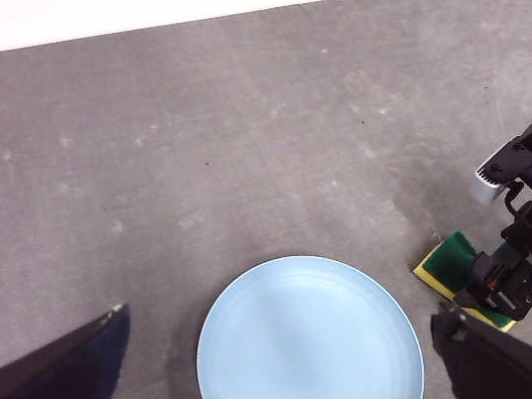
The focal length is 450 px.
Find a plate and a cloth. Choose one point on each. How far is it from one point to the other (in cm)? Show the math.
Plate: at (312, 360), depth ≈ 42.2 cm
Cloth: at (449, 263), depth ≈ 46.8 cm
Offset across the image ≈ 16.9 cm
Depth offset = 46.8 - 42.2 = 4.6 cm
Total distance = sqrt(offset across the image^2 + depth offset^2) = sqrt(16.9^2 + 4.6^2) = 17.5 cm
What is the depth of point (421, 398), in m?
0.397
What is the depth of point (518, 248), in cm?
40.1
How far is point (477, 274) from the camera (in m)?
0.417
